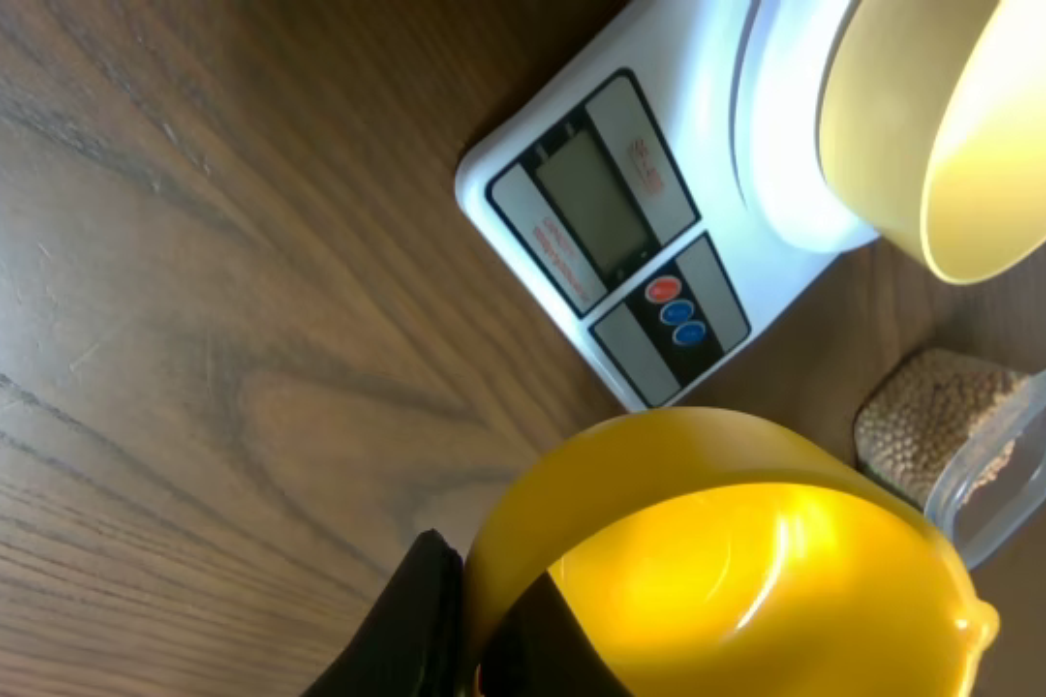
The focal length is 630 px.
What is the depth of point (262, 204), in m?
0.171
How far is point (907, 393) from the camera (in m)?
0.383
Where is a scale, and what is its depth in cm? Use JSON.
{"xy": [657, 212], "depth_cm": 21.2}
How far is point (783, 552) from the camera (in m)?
0.098
